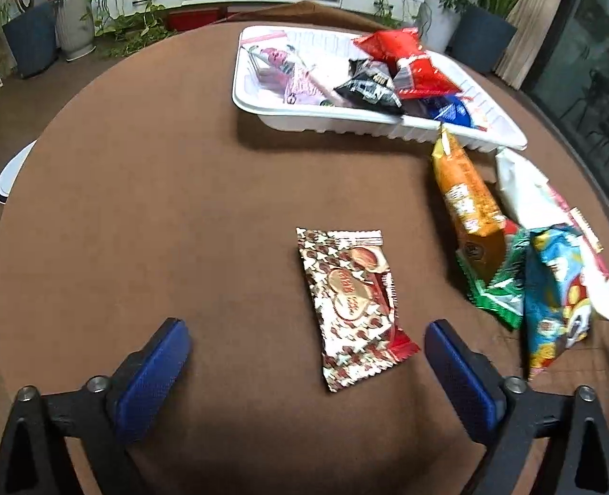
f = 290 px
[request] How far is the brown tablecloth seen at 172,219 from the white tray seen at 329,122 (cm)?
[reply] 16.0
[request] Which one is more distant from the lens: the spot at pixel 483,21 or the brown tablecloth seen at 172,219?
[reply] spot at pixel 483,21
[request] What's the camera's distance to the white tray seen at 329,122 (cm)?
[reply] 25.3
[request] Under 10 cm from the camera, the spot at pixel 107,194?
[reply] no
